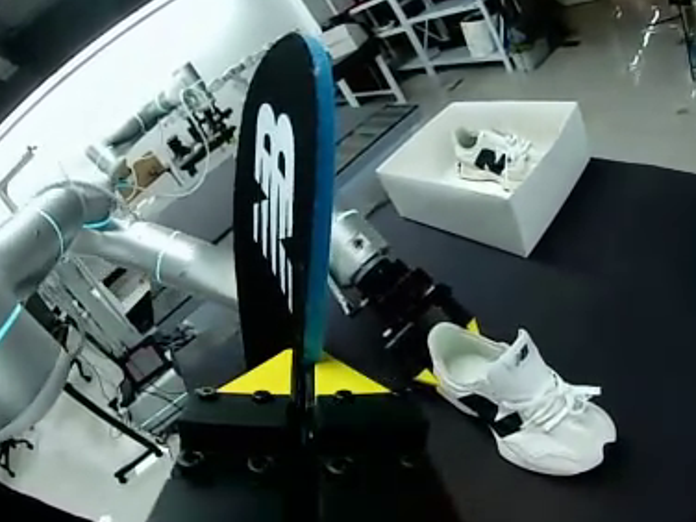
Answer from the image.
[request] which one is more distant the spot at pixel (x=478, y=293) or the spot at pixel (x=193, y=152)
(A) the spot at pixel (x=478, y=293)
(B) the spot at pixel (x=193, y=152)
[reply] B
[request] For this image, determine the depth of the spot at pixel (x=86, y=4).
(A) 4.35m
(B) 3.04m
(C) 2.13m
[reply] B
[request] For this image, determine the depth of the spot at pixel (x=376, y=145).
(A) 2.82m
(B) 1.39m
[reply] B
